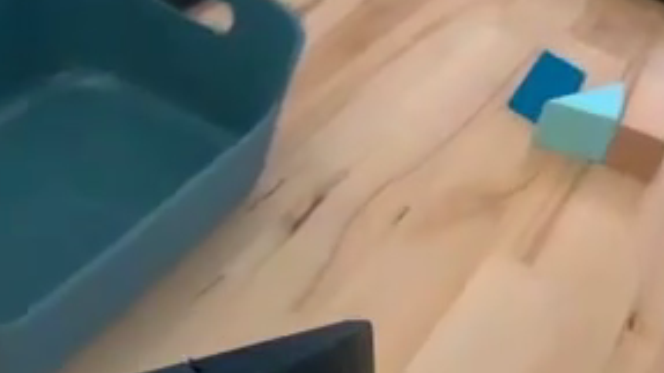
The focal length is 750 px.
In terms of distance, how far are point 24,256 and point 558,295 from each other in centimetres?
22.3

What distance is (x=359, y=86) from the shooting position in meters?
0.43

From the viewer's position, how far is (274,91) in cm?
33.5

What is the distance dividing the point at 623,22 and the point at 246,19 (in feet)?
1.02

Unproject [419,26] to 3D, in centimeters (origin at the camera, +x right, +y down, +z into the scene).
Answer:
(5.8, -10.2, 48.5)

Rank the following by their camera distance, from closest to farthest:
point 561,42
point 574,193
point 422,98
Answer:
point 574,193 → point 422,98 → point 561,42

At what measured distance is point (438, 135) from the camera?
0.41m

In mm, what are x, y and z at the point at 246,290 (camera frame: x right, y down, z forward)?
(-34, 43, 319)

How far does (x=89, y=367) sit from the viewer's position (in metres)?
0.29

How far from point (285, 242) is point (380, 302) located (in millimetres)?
52

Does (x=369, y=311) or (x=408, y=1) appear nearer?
(x=369, y=311)

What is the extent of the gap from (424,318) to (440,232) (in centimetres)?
5.2

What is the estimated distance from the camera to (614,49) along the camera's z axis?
0.49 m

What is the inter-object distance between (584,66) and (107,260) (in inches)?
13.16

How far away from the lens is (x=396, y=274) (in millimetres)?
333

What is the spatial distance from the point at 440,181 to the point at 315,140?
67mm

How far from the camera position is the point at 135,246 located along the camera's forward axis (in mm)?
274

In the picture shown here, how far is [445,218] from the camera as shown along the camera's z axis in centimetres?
36.0

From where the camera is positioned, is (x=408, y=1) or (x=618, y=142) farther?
(x=408, y=1)

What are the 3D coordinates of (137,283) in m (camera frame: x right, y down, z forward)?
(-0.071, 0.037, 0.298)

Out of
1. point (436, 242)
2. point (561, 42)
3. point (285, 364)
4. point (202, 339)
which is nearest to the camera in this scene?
point (285, 364)

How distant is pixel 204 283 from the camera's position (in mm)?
321

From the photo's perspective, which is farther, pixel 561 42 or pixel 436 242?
pixel 561 42
